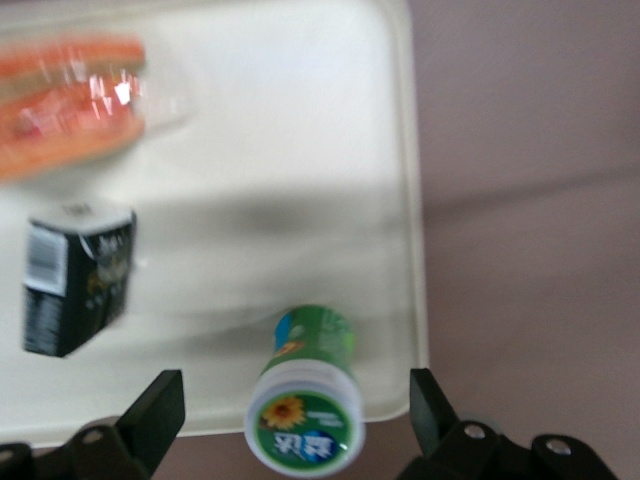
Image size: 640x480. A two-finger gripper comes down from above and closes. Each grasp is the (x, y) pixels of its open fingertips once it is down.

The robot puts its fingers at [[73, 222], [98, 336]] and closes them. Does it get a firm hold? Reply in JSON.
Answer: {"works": false, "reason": "finger_hits_object"}

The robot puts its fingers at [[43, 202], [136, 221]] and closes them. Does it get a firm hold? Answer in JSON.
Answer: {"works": true}

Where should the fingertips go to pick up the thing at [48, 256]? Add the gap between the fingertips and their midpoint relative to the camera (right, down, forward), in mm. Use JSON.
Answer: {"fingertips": [[21, 254], [151, 293]], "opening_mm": 76, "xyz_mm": [-136, 19, 220]}

